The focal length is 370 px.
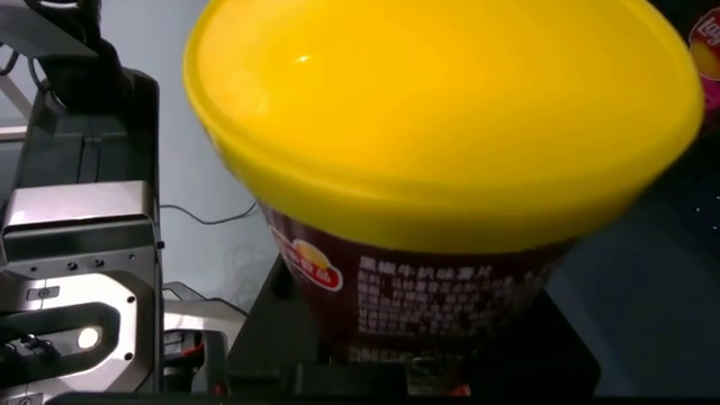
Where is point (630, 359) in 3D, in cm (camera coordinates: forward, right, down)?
(27.5, 20.5, 11.8)

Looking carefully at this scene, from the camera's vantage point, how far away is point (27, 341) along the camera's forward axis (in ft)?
1.195

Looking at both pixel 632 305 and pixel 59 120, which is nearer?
pixel 632 305

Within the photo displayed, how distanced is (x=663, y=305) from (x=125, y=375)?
503 millimetres

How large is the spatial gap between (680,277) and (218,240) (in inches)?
43.72

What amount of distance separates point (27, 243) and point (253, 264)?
29.30 inches

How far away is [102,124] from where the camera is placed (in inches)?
19.38

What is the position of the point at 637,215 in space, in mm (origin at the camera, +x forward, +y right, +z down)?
(357, 273, 13)

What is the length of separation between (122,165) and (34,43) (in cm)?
15.2

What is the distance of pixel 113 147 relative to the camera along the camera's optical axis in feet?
1.574

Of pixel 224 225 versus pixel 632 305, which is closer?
pixel 632 305

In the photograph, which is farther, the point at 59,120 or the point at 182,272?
the point at 182,272

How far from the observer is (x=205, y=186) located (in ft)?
4.083

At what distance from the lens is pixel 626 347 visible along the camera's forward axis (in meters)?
0.280

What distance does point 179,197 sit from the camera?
1219 mm

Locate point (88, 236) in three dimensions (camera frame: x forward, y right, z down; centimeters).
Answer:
(42.6, -31.2, 4.0)

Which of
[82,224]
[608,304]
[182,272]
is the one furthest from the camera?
[182,272]

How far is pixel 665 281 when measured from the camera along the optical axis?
1.049 feet

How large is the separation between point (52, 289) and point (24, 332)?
0.045 meters

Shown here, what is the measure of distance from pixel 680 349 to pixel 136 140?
2.039 feet

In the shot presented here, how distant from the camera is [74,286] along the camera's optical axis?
0.404 meters

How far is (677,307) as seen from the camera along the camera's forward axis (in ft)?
1.011

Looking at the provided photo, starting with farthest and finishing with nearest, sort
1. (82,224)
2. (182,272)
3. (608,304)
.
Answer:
(182,272)
(82,224)
(608,304)
